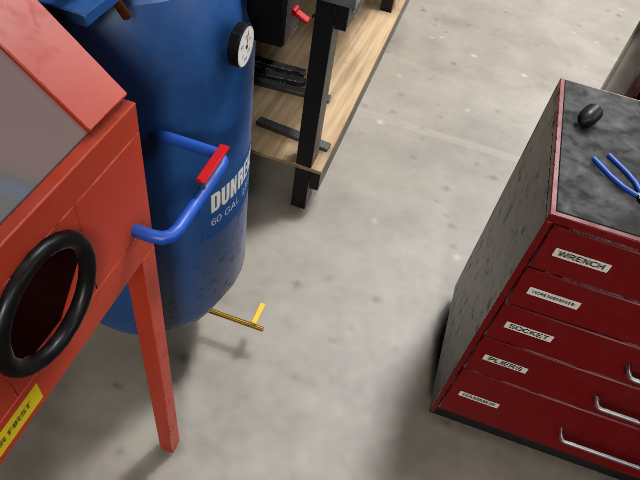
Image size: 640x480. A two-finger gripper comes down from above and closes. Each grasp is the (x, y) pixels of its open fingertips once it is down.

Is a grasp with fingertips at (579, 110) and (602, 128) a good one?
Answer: Yes

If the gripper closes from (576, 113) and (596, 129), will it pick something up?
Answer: Yes

